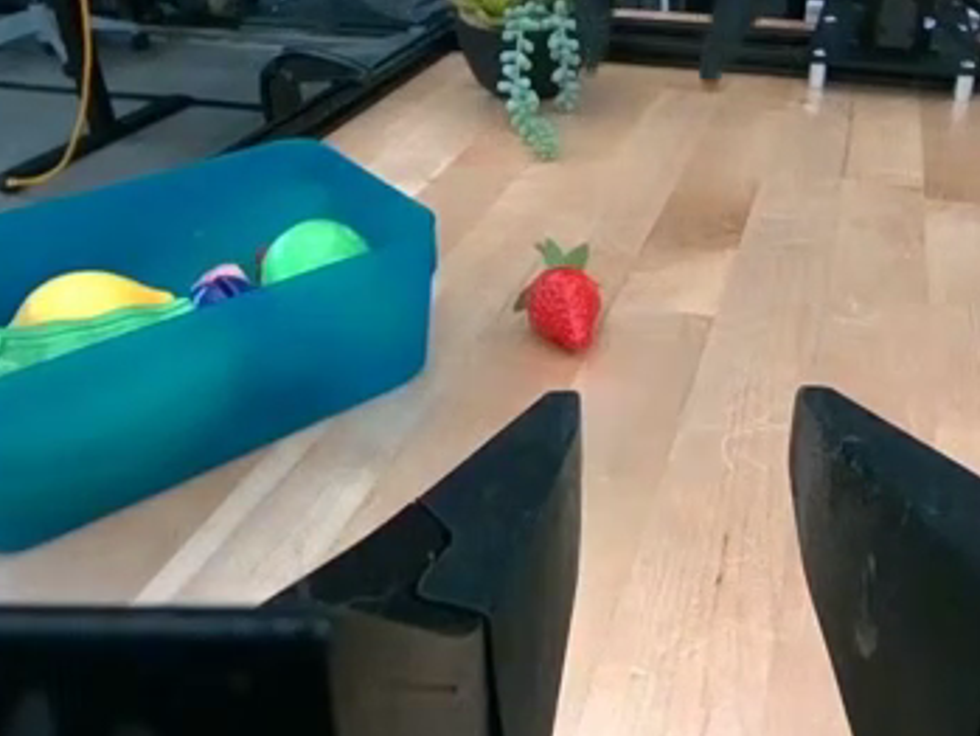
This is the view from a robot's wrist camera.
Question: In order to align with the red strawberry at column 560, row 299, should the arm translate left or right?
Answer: Left.

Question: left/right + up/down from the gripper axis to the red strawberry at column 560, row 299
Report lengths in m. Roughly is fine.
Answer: Left 0.03m and down 0.08m.

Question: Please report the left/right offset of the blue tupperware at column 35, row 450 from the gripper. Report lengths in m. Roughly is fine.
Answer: Left 0.18m.

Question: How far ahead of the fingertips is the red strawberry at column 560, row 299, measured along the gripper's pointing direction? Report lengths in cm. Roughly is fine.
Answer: About 26cm.

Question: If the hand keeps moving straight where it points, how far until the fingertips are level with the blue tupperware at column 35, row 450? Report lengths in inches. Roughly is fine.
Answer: About 6in.

